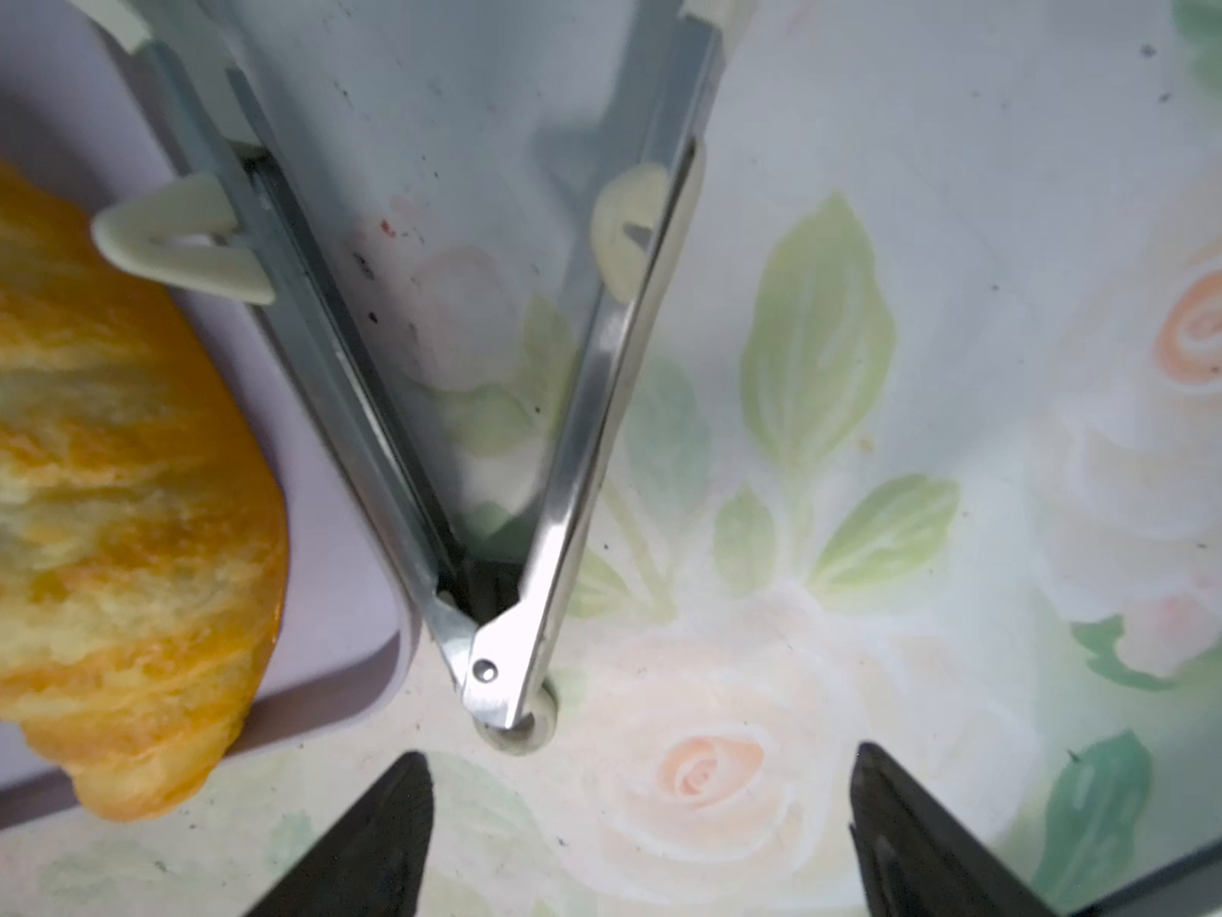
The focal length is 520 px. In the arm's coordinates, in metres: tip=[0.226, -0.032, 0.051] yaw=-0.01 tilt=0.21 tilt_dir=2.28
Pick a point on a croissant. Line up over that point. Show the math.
Croissant: pixel (88, 549)
Where the gripper would land: (651, 630)
Gap right in the image ≈ -0.100 m
Gap up in the image ≈ 0.037 m
Image right, in the arm's axes = (cos(yaw), sin(yaw)) = (cos(-0.01), sin(-0.01)) = (1.000, -0.010)
Image up, in the arm's axes = (-sin(yaw), cos(yaw)) = (0.010, 1.000)
Move = gap right * image right + gap up * image up = -0.100 * (1.000, -0.010) + 0.037 * (0.010, 1.000) = (-0.100, 0.038) m
New position = tip + move = (0.226, -0.032) + (-0.100, 0.038) = (0.126, 0.006) m
Distance to move = sqrt((-0.100)^2 + 0.038^2) = 0.107 m
Lined up already (within 0.02 m)? 0.107 >= 0.02, so no
